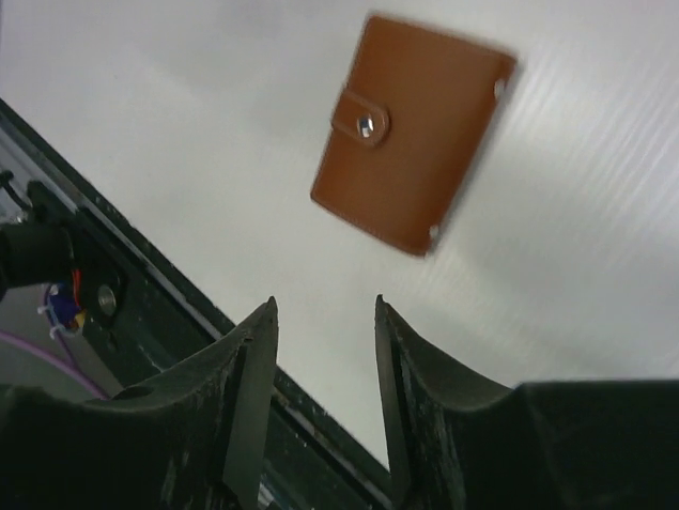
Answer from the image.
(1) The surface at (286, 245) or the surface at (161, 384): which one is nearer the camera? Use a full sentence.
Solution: Of the surface at (286, 245) and the surface at (161, 384), the shallower in depth is the surface at (161, 384).
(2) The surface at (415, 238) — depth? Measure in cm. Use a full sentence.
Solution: The z-distance from the camera to the surface at (415, 238) is 21.7 centimetres.
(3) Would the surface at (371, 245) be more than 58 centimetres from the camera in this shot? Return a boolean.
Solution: False
